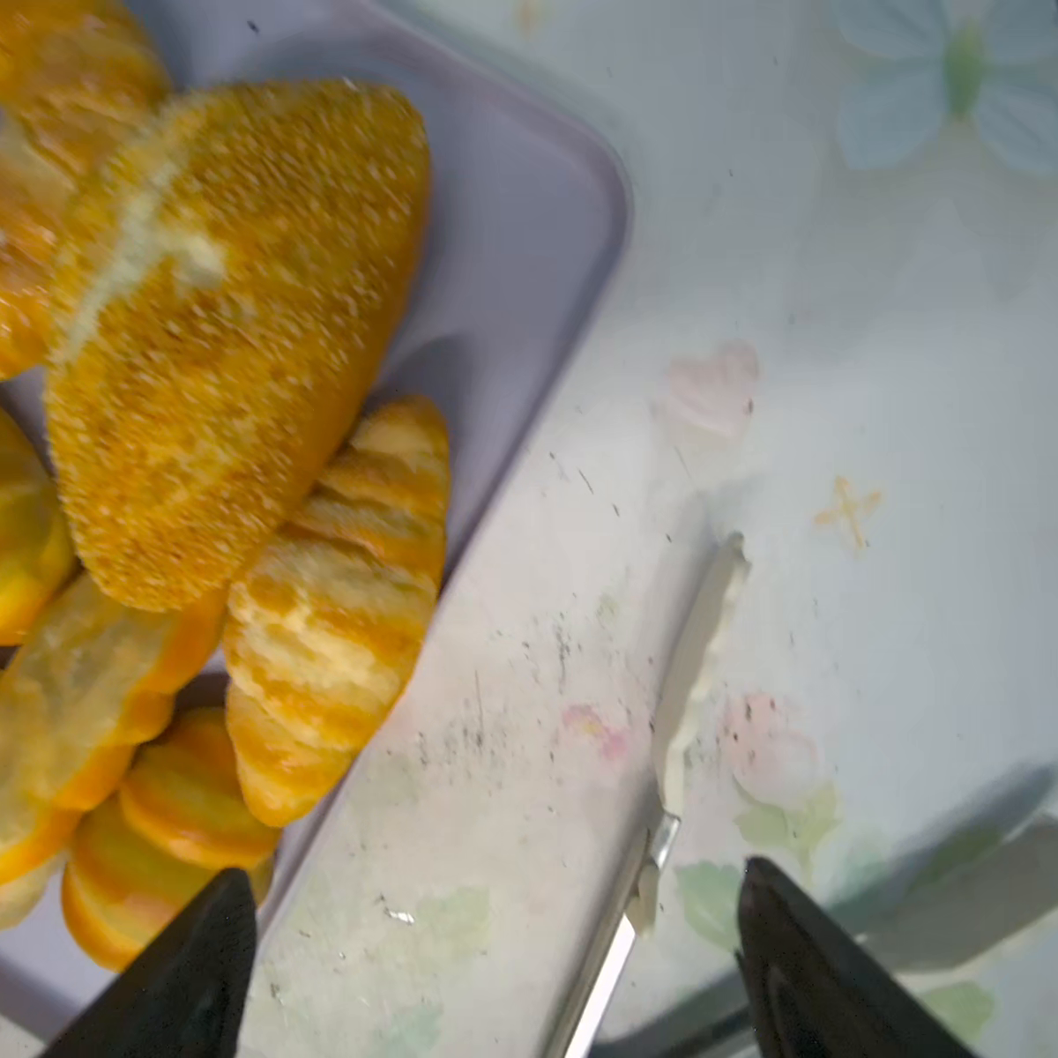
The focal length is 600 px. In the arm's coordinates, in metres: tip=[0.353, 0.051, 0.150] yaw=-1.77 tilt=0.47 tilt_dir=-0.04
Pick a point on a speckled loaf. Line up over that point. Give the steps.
Speckled loaf: at (246, 226)
Spot straight below the gripper: (509, 690)
Gap right in the picture ≈ -0.066 m
Gap up in the picture ≈ 0.131 m
Picture right, in the arm's axes = (cos(yaw), sin(yaw)) = (cos(-1.77), sin(-1.77)) = (-0.198, -0.980)
Picture up, in the arm's axes = (-sin(yaw), cos(yaw)) = (0.980, -0.198)
Move = gap right × picture right + gap up × picture up = -0.066 × (-0.198, -0.980) + 0.131 × (0.980, -0.198) = (0.141, 0.039) m
New position = tip + move = (0.353, 0.051) + (0.141, 0.039) = (0.494, 0.090) m
Length of the move = √(0.141² + 0.039²) = 0.146 m
Lined up before the move (within 0.02 m)? 0.146 ≥ 0.02, so no
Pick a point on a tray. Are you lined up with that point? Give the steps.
Tray: at (528, 182)
Spot straight below the gripper: (509, 690)
Gap right in the picture ≈ 0.008 m
Gap up in the picture ≈ 0.180 m
Picture right, in the arm's axes = (cos(yaw), sin(yaw)) = (cos(-1.77), sin(-1.77)) = (-0.198, -0.980)
Picture up, in the arm's axes = (-sin(yaw), cos(yaw)) = (0.980, -0.198)
Move = gap right × picture right + gap up × picture up = 0.008 × (-0.198, -0.980) + 0.180 × (0.980, -0.198) = (0.175, -0.043) m
New position = tip + move = (0.353, 0.051) + (0.175, -0.043) = (0.528, 0.008) m
Length of the move = √(0.175² + (-0.043)²) = 0.180 m
Lined up (within 0.02 m)? 0.180 ≥ 0.02, so no
